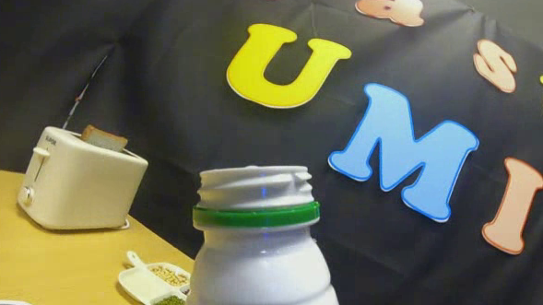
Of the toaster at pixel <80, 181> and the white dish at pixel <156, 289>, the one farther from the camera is the toaster.
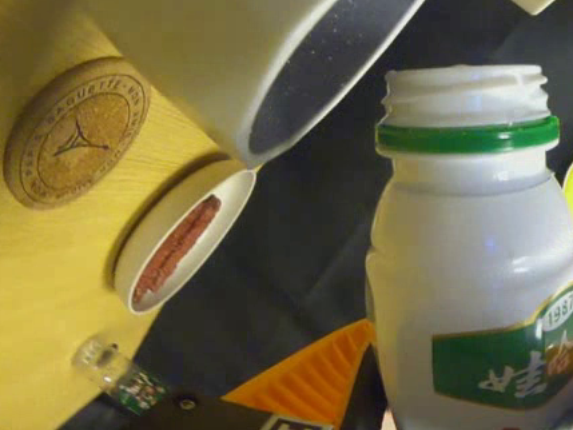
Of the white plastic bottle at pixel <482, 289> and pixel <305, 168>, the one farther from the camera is pixel <305, 168>.
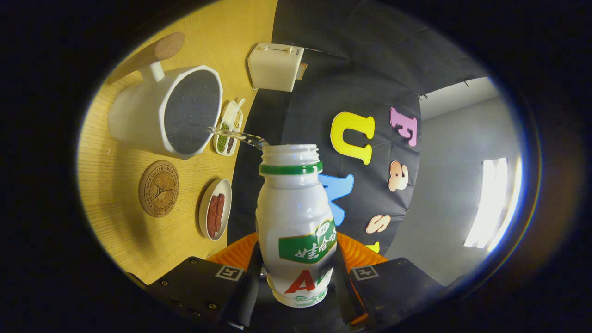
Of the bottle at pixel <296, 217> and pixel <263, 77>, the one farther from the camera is pixel <263, 77>.
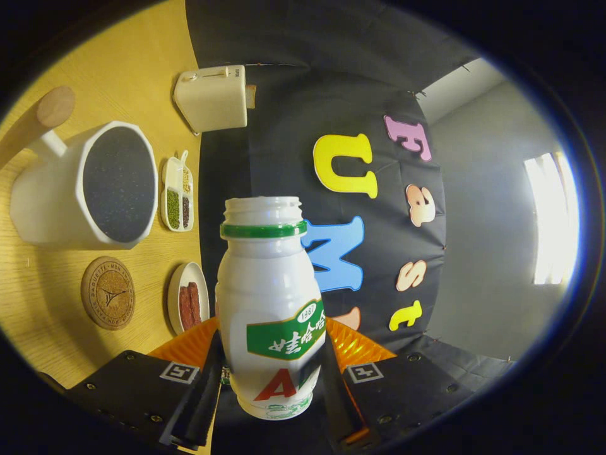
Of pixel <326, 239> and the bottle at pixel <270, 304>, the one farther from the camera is pixel <326, 239>.
